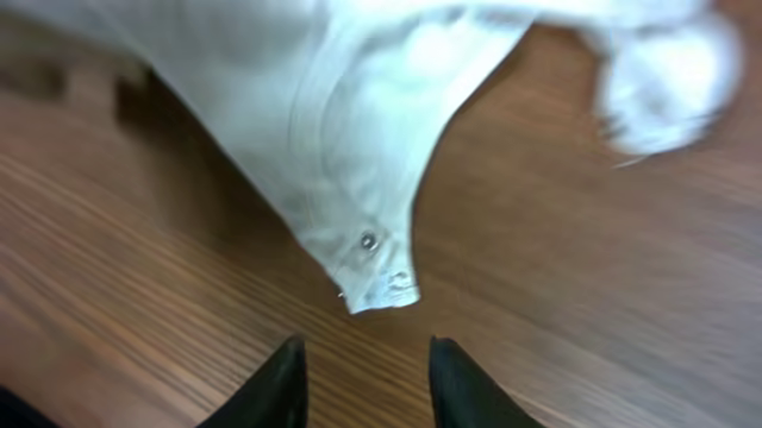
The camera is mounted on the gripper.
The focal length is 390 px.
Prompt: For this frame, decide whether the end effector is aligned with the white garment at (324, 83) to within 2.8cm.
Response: no

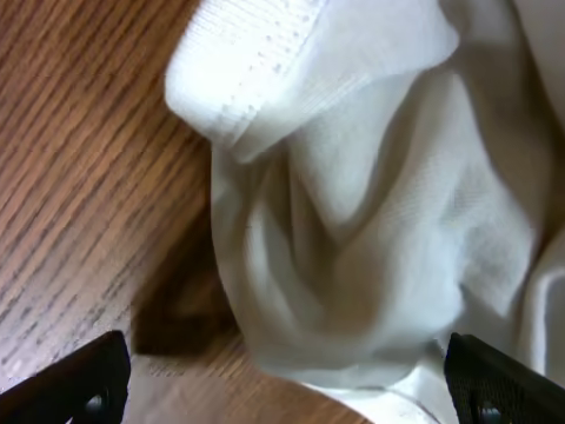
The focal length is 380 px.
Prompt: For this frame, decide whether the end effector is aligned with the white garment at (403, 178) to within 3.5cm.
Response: no

